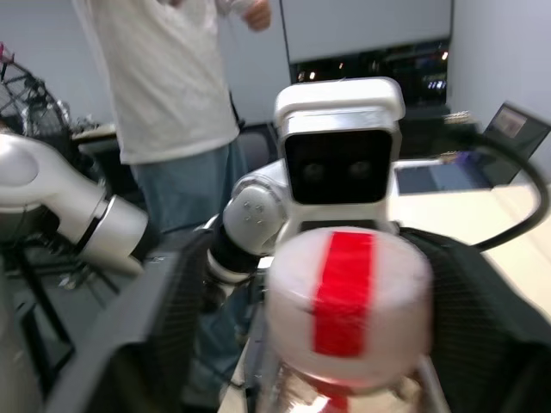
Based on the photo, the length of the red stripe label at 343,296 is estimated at 0.032 metres.
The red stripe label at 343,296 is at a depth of 0.074 metres.
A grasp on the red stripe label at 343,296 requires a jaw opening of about 0.012 metres.
